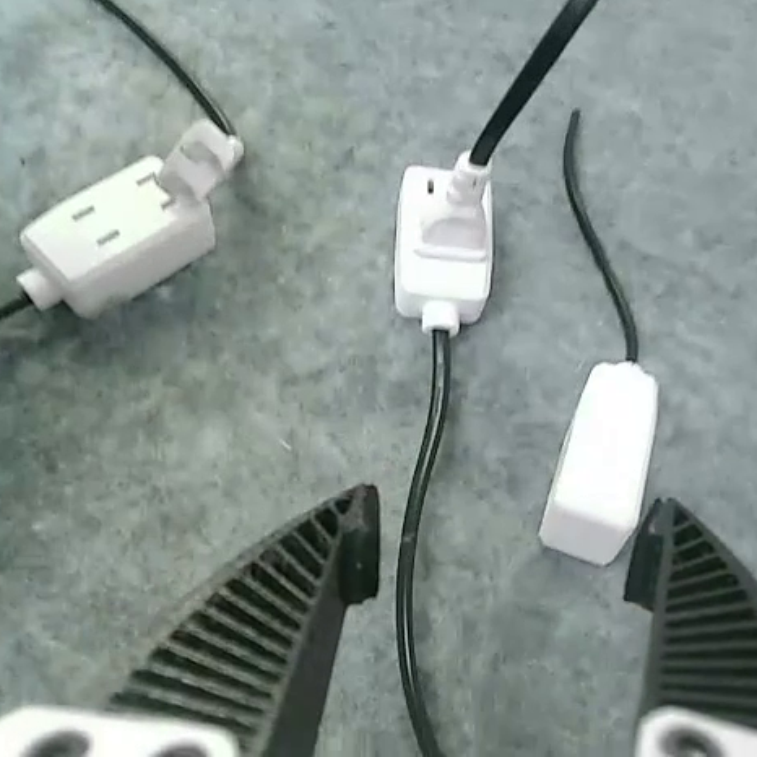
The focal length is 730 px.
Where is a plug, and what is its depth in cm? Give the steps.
Location: (130, 229)
Opposite edges: (109, 177), (167, 277)
Size in the image = √((167 - 109)² + (277 - 177)²) = 116 px
True size ≈ 3.4 cm
Depth = focal length × true size / size in the image = 730 × 3.4 / 116 = 21.4 cm
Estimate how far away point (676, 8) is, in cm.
35.6
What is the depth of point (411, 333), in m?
0.234
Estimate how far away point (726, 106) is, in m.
0.322
